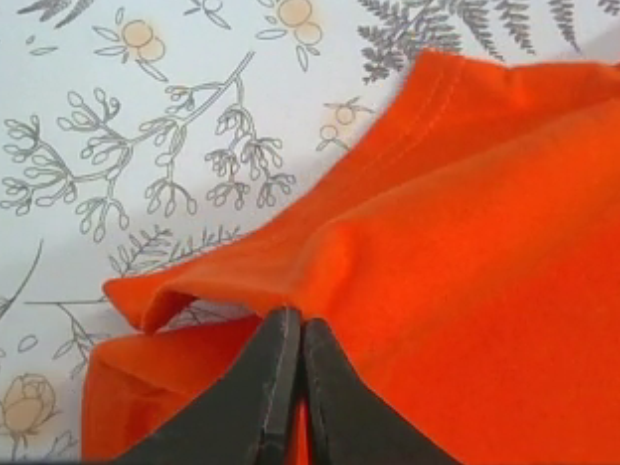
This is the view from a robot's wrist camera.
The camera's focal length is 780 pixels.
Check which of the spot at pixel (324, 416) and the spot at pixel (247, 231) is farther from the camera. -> The spot at pixel (247, 231)
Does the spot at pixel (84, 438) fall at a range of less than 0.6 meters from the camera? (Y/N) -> Y
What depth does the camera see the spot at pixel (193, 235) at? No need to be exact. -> 0.27 meters
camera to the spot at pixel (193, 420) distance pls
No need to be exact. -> 0.09 meters
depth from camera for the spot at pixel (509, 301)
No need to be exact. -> 0.26 meters
